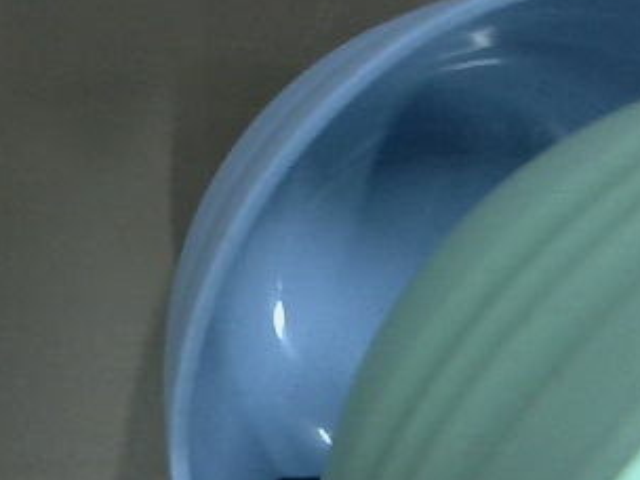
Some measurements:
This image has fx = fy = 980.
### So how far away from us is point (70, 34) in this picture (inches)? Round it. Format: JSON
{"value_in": 8}

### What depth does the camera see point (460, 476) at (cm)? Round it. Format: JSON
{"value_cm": 10}

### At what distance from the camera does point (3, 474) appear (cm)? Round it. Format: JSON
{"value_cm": 22}

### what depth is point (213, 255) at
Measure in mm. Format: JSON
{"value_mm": 182}

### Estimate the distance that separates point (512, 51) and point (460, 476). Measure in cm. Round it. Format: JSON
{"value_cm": 14}

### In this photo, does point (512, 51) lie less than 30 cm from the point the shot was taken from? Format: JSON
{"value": true}

